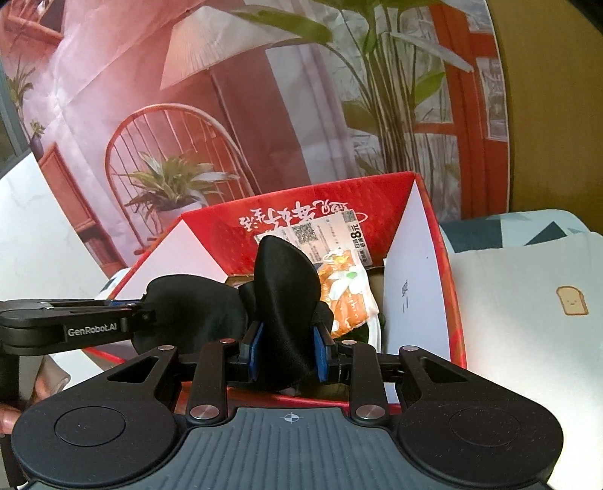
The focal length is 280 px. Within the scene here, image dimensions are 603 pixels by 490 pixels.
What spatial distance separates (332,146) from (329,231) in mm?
233

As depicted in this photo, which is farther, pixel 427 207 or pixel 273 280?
pixel 427 207

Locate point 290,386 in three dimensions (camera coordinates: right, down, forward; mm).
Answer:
(0, 60, 130)

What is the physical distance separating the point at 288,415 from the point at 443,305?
0.11m

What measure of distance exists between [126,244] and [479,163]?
93.1cm

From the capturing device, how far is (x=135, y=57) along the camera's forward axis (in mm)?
394

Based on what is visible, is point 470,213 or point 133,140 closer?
point 470,213

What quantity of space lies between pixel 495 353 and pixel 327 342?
212 mm

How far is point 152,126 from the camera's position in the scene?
502mm

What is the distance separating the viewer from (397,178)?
258 millimetres

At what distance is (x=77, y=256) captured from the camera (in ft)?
3.14

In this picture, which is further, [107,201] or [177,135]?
[107,201]

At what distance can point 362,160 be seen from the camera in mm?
473

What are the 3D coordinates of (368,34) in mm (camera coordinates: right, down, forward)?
(122, -357, 318)

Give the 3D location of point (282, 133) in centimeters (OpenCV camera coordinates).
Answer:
(-1.3, -23.6, 47.3)

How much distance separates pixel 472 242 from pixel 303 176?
1.077 feet

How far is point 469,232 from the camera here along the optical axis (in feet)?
1.15

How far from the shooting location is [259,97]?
433 mm

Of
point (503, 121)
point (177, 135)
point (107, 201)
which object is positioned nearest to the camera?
point (503, 121)

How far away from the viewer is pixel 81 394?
52 mm

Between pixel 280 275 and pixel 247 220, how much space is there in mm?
212

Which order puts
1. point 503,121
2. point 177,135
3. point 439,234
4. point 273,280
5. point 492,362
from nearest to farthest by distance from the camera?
point 273,280 < point 439,234 < point 492,362 < point 503,121 < point 177,135

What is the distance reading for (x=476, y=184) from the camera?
42.2 cm
